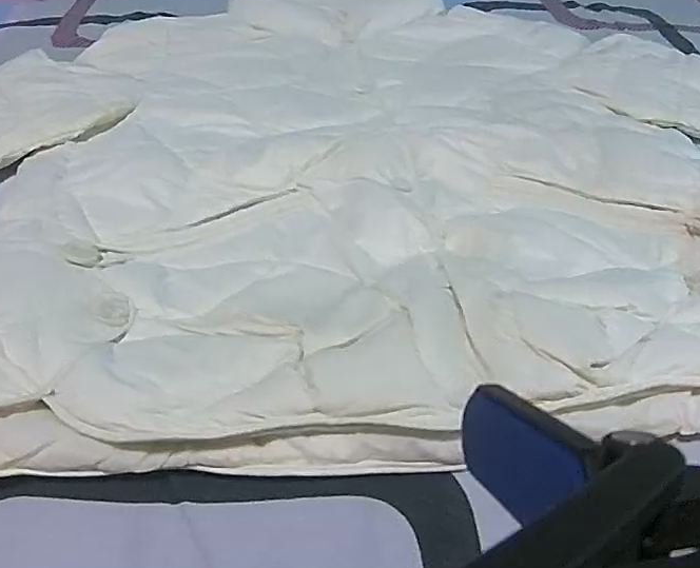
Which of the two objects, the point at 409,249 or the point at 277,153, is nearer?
the point at 409,249

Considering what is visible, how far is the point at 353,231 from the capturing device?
0.455m

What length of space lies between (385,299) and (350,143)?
0.173m

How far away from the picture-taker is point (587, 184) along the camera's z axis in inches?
19.89

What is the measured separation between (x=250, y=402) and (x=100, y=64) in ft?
1.451

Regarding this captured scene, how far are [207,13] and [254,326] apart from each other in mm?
559

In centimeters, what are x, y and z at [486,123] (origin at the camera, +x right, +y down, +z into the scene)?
(10.2, -11.5, 56.2)

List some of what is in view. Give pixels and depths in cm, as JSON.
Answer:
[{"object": "cream quilted jacket", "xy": [368, 226], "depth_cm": 45.8}]

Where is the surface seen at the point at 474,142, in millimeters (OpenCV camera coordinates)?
(88, -96, 535)

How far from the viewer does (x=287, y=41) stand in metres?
0.698

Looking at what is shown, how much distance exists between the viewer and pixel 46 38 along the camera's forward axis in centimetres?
76.3

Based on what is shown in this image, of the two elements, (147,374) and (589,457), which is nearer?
(589,457)

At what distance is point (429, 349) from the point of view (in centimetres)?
36.4

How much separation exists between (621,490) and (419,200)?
40.1 cm

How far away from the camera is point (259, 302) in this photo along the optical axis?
404 millimetres

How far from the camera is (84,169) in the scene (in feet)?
1.658

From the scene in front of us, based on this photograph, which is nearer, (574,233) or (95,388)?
(95,388)

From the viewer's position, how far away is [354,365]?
13.98 inches
